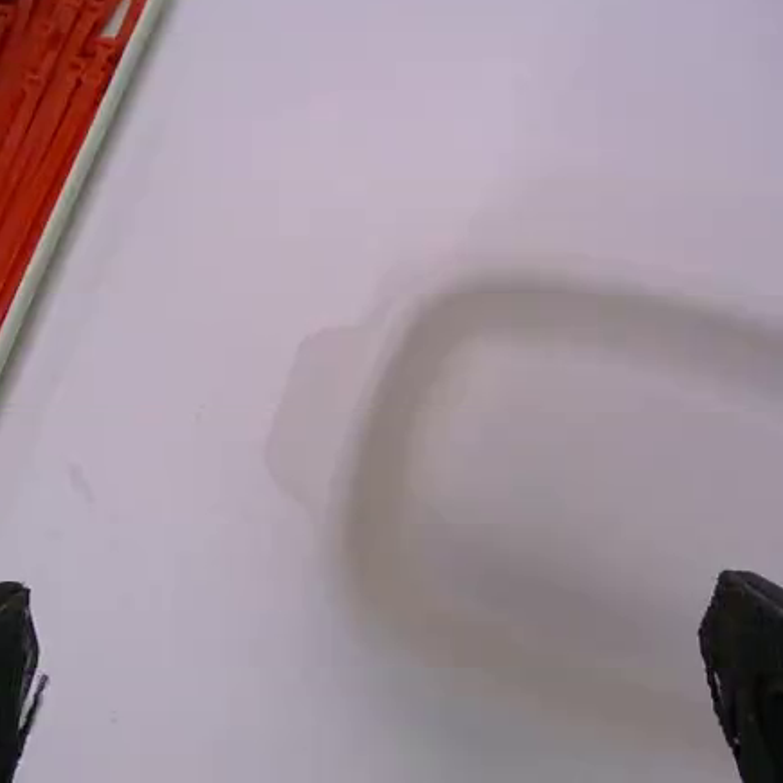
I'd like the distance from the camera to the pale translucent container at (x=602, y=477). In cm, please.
25
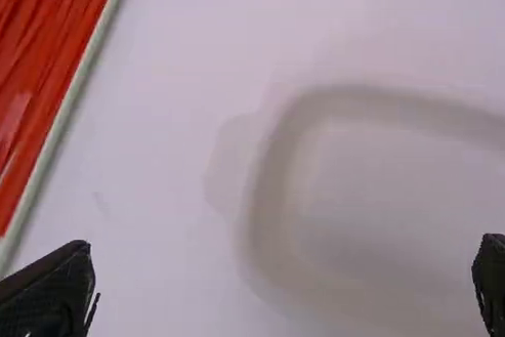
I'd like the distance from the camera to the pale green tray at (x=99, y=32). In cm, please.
31
